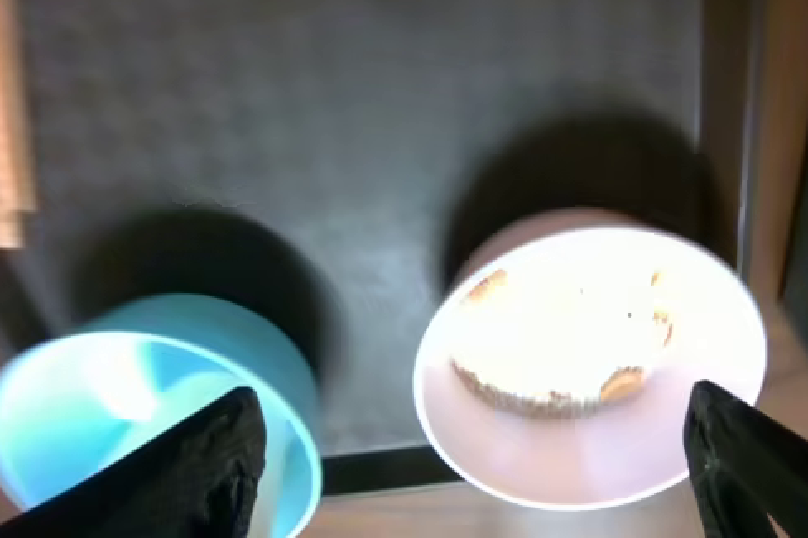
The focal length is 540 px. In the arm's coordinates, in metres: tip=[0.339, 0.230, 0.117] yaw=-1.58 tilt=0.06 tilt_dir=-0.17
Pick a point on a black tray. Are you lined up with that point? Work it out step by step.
Black tray: at (320, 105)
Spot straight below the gripper: (462, 212)
Gap right in the image ~ -0.051 m
Gap up in the image ~ 0.042 m
Image right, in the arm's axes = (cos(yaw), sin(yaw)) = (cos(-1.58), sin(-1.58)) = (-0.009, -1.000)
Image up, in the arm's axes = (-sin(yaw), cos(yaw)) = (1.000, -0.009)
Move = gap right * image right + gap up * image up = -0.051 * (-0.009, -1.000) + 0.042 * (1.000, -0.009) = (0.042, 0.051) m
Goal = tip + move = (0.339, 0.230) + (0.042, 0.051) = (0.381, 0.281) m
Distance to move = sqrt(0.042**2 + 0.051**2) = 0.066 m
Lined up (within 0.02 m)? 0.066 >= 0.02, so no
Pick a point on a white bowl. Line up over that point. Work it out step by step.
White bowl: at (591, 462)
Spot straight below the gripper: (462, 212)
Gap right in the image ~ 0.056 m
Gap up in the image ~ -0.105 m
Image right, in the arm's axes = (cos(yaw), sin(yaw)) = (cos(-1.58), sin(-1.58)) = (-0.009, -1.000)
Image up, in the arm's axes = (-sin(yaw), cos(yaw)) = (1.000, -0.009)
Move = gap right * image right + gap up * image up = 0.056 * (-0.009, -1.000) + (-0.105) * (1.000, -0.009) = (-0.106, -0.055) m
Goal = tip + move = (0.339, 0.230) + (-0.106, -0.055) = (0.233, 0.175) m
Distance to move = sqrt((-0.106)**2 + (-0.055)**2) = 0.119 m
Lined up before moving (within 0.02 m)? 0.119 >= 0.02, so no
